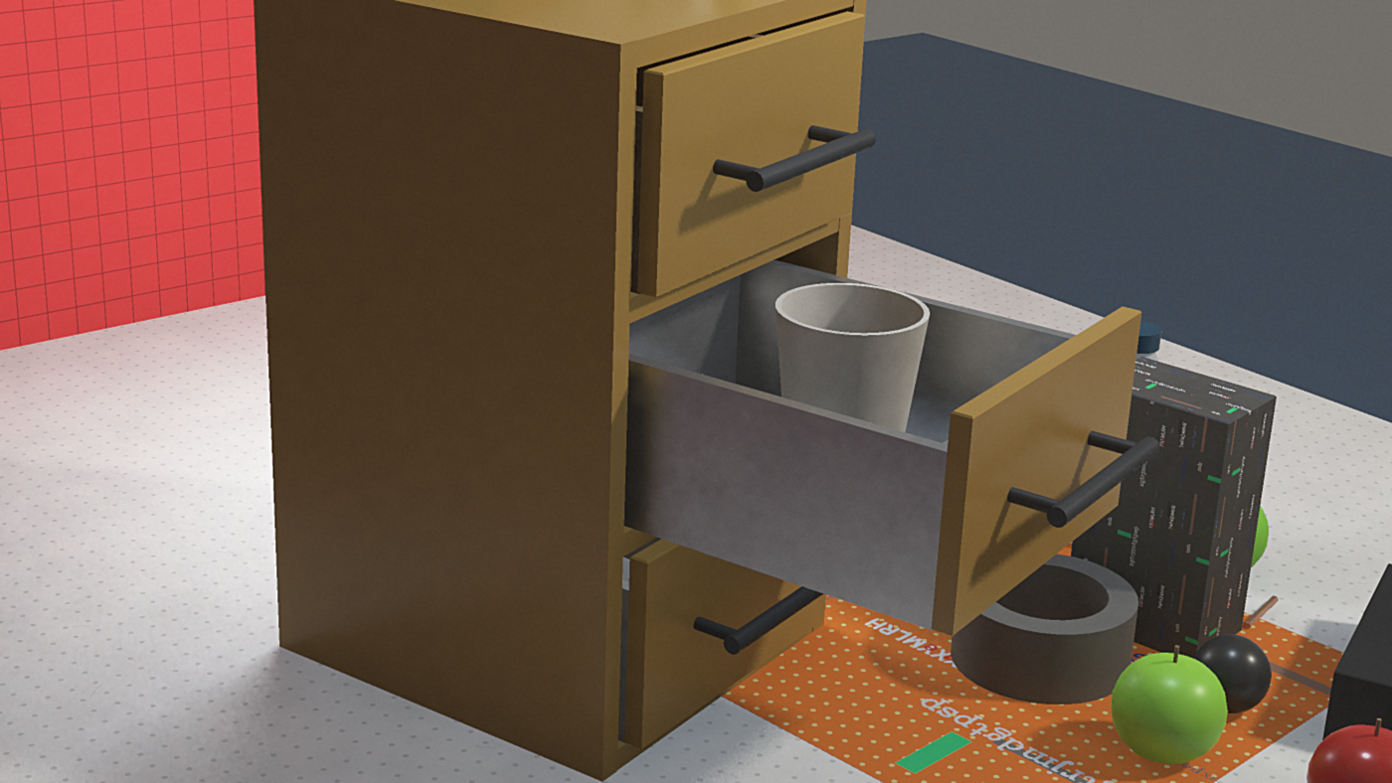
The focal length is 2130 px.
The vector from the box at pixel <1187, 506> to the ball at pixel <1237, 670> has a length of 0.1m.
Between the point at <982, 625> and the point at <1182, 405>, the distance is 0.2m.
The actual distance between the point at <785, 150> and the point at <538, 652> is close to 0.3m.
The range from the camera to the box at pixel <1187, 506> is 1.3m.
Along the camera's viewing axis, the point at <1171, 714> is 1.2m out.
